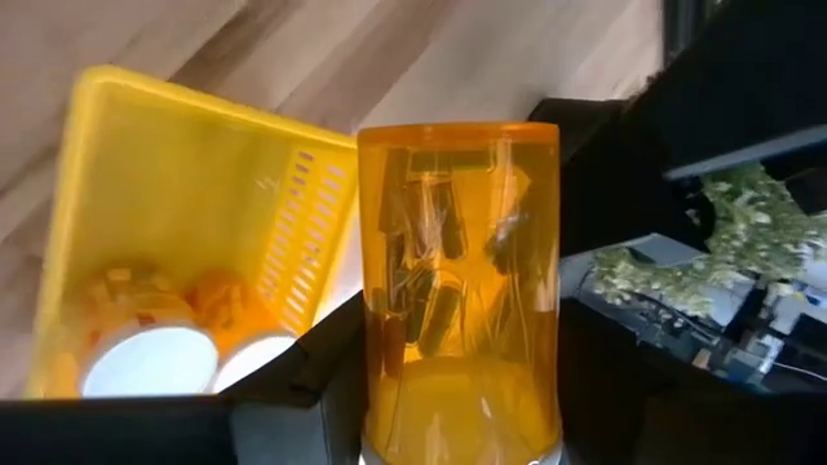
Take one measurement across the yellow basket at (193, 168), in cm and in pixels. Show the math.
Physical size ≈ 11.1 cm
Edge pixels: (53, 228), (334, 273)
Size in pixels = √((334 − 53)² + (273 − 228)²) = 285 px
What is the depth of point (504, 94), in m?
0.332
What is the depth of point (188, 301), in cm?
22.8
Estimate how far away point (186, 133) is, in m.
0.194
